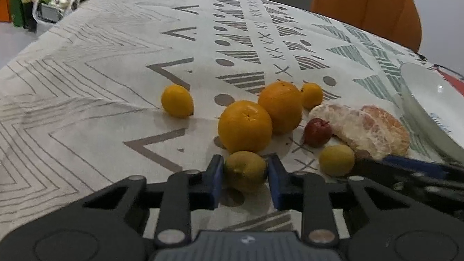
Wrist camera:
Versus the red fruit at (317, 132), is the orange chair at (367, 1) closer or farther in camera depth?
farther

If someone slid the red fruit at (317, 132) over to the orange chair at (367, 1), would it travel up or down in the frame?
up

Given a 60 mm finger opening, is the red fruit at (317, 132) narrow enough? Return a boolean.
True

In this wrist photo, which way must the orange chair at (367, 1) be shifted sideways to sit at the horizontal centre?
left

